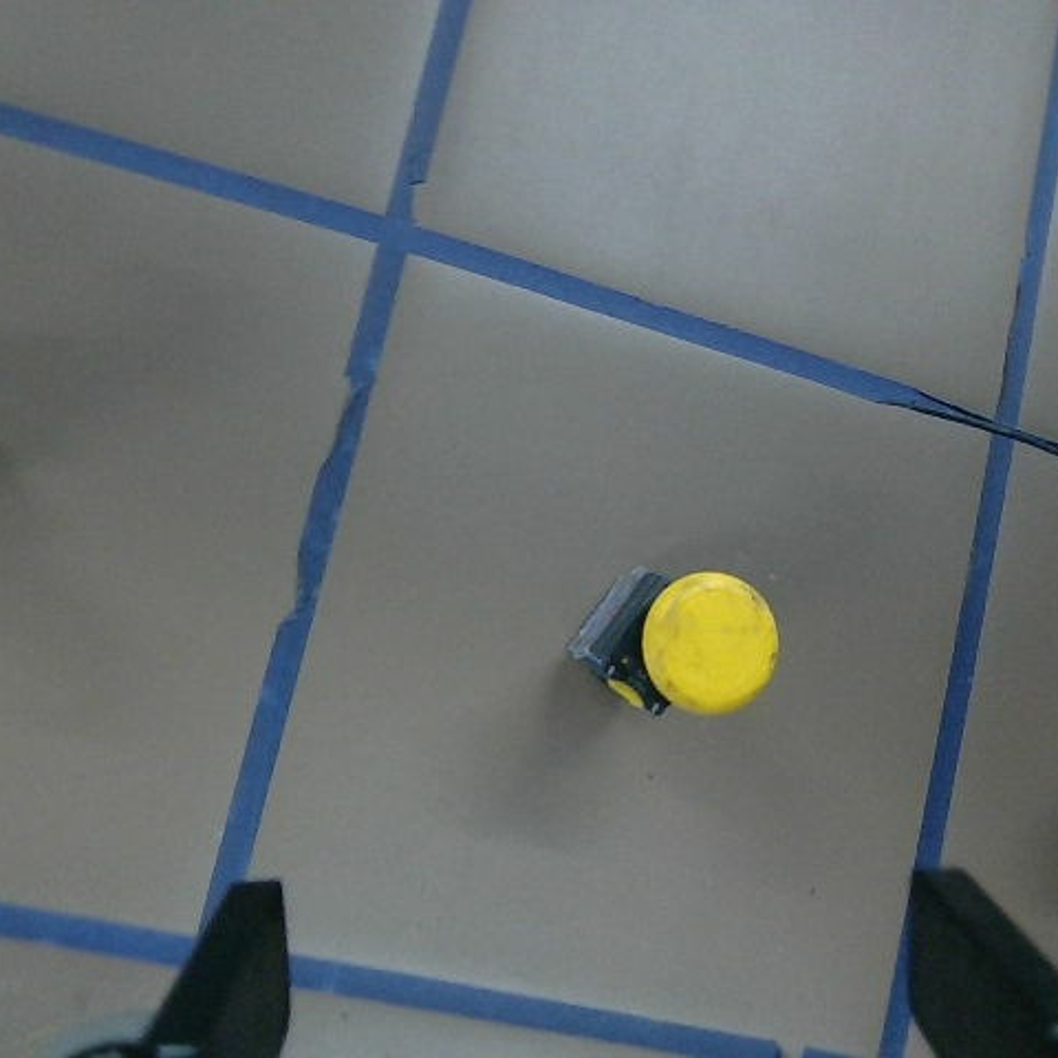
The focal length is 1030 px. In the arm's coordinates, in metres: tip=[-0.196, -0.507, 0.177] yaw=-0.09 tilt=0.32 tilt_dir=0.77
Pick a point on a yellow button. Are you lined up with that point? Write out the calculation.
Yellow button: pixel (713, 633)
Going straight down, the gripper lands at: (438, 778)
Error right in the image ≈ 0.064 m
Error up in the image ≈ 0.043 m
Image right, in the arm's axes = (cos(yaw), sin(yaw)) = (cos(-0.09), sin(-0.09)) = (0.996, -0.090)
Image up, in the arm's axes = (-sin(yaw), cos(yaw)) = (0.090, 0.996)
Move = error right × image right + error up × image up = 0.064 × (0.996, -0.090) + 0.043 × (0.090, 0.996) = (0.068, 0.037) m
New position = tip + move = (-0.196, -0.507) + (0.068, 0.037) = (-0.128, -0.470) m
Distance to move = √(0.068² + 0.037²) = 0.077 m
Lined up (within 0.02 m)? 0.077 ≥ 0.02, so no
